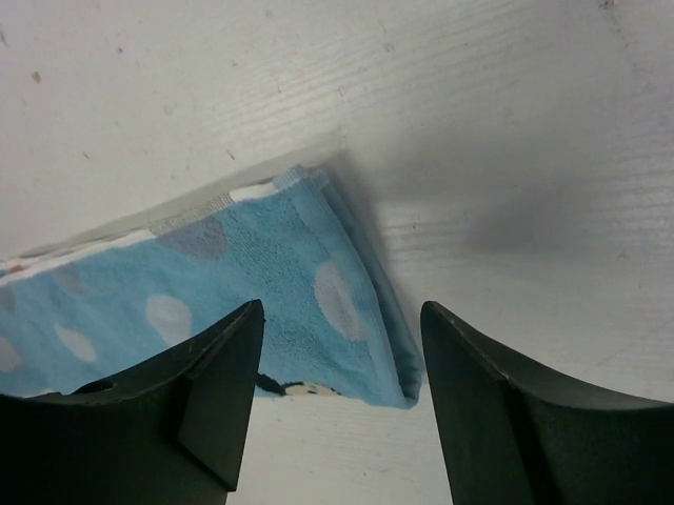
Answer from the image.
Approach-axis distance from fingertips to the blue towel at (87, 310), please. I need it in cm.
Answer: Approx. 8.8 cm
